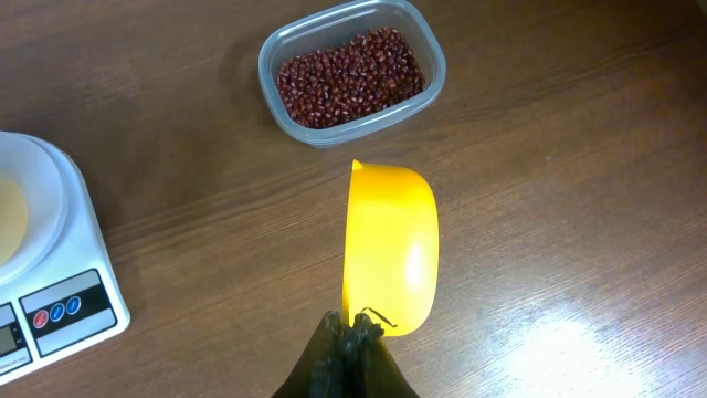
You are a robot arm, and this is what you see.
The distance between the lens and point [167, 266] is 34.2 centimetres.
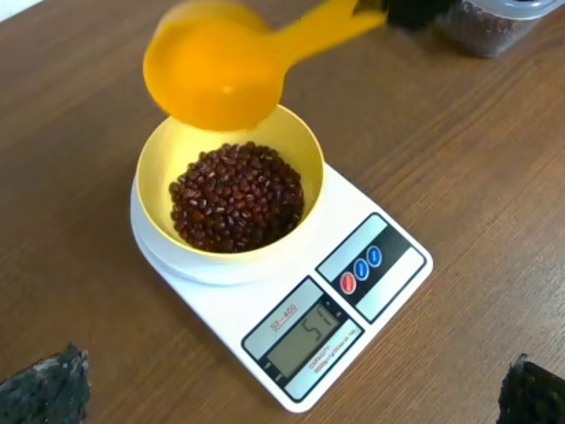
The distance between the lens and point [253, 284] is 31.4 centimetres.
